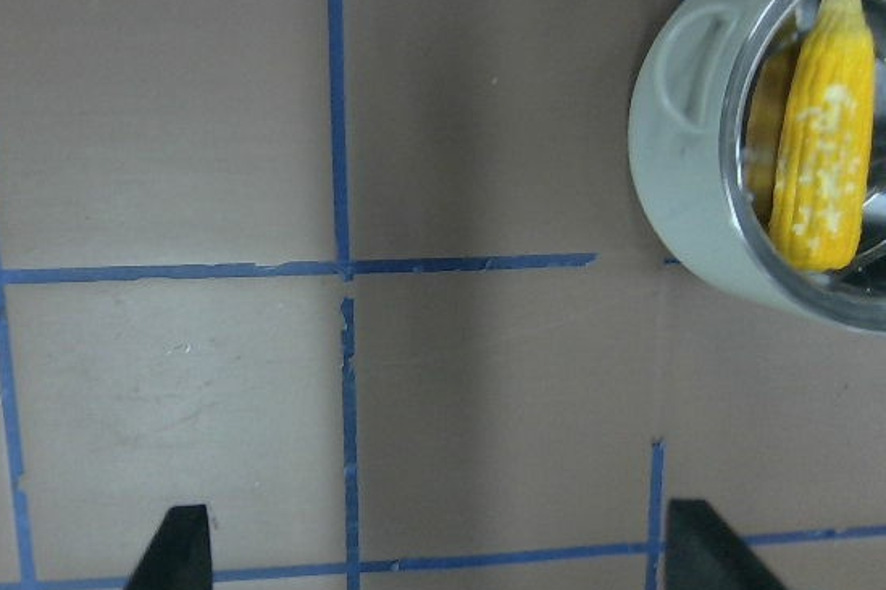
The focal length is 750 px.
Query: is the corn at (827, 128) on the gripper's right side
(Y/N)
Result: Y.
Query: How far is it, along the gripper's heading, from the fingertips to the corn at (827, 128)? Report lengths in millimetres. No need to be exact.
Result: 311
